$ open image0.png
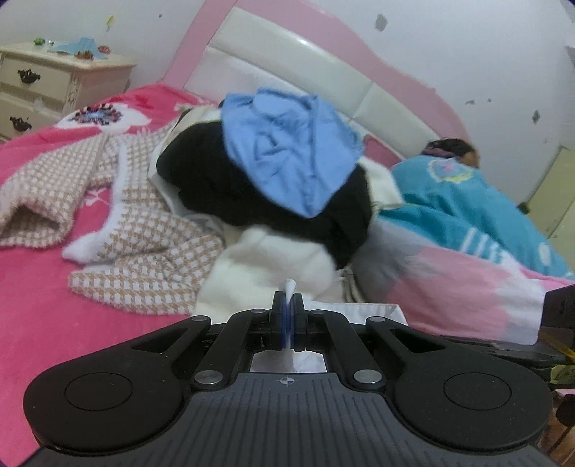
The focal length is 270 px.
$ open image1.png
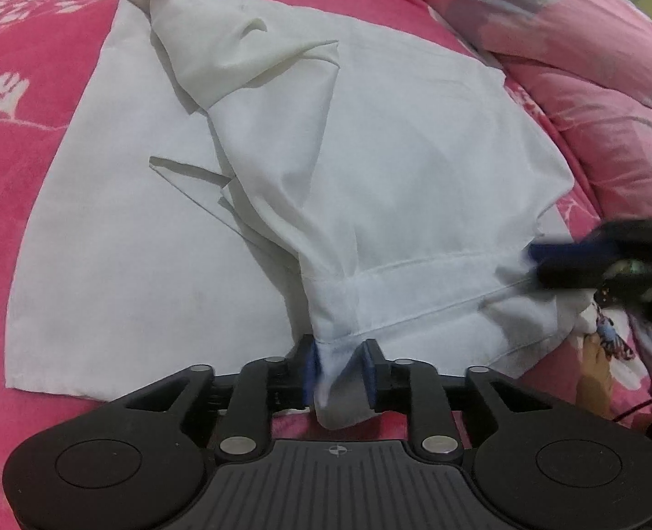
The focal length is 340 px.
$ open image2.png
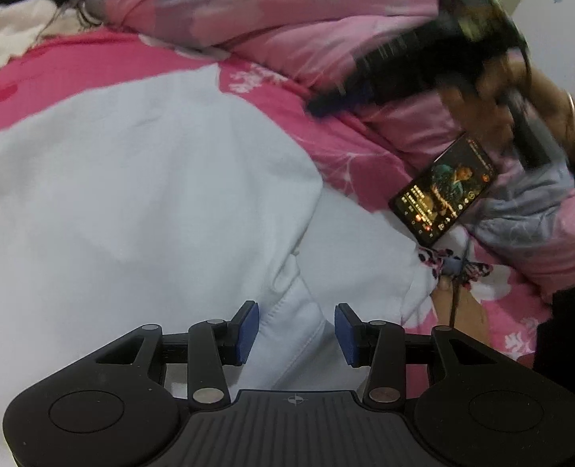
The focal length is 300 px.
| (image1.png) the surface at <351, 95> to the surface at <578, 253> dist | 18.2 cm. |
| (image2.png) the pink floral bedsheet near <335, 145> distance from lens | 34.8 cm. |
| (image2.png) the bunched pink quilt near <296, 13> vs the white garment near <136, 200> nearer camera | The white garment. |
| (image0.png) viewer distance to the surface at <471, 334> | 27.0 cm. |
